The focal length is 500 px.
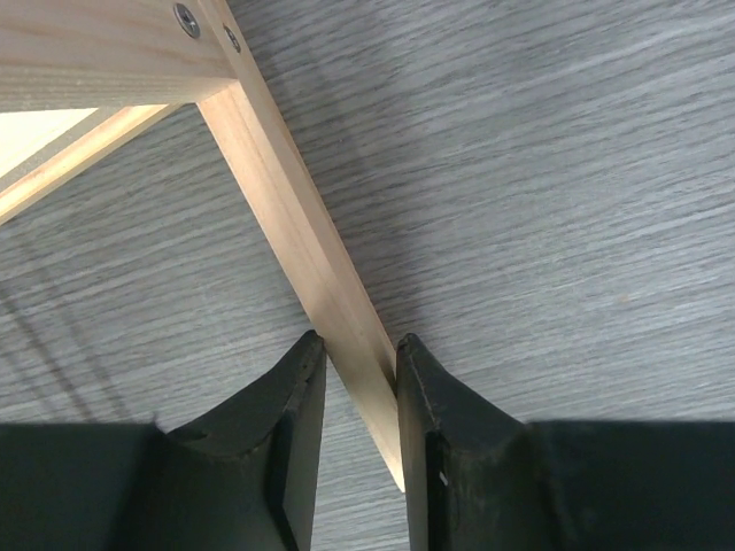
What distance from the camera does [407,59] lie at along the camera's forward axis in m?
0.133

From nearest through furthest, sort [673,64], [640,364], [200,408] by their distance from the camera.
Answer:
[673,64], [640,364], [200,408]

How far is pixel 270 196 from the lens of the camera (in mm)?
124

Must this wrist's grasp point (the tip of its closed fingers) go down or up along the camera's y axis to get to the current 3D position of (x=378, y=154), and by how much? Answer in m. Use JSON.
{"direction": "up", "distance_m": 0.054}

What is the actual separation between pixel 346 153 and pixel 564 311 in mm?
82

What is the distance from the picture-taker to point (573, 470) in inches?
1.27

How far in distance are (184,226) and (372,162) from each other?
0.062 meters

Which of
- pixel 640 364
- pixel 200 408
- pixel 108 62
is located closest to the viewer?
pixel 108 62

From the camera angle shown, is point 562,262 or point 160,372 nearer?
point 562,262

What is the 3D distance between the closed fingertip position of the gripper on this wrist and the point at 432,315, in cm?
2.5

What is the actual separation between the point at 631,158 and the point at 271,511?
0.128 m

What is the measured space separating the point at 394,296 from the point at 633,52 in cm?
9.3

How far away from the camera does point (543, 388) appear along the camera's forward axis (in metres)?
0.161

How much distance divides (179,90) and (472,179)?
0.263 ft

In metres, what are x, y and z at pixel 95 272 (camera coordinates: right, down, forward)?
(-0.089, -0.001, 0.163)

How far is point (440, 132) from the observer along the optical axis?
0.139 m

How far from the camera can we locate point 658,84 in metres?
0.129

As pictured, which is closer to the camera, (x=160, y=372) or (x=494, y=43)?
(x=494, y=43)

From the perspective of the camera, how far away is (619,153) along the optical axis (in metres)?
0.136

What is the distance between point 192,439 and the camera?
0.075m

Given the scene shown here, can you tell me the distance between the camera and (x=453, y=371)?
16.3 cm

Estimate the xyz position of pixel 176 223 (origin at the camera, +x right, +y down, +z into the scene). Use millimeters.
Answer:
(-60, -16, 155)

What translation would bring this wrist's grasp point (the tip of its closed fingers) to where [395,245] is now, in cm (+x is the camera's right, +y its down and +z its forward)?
(1.1, -2.9, 0.1)

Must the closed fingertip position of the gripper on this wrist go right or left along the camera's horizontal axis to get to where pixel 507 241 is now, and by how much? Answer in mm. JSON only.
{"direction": "right", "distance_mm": 44}

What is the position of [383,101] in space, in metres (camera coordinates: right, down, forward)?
(0.004, -0.048, 0.137)

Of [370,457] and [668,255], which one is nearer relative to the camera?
[668,255]

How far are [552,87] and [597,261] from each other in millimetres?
51
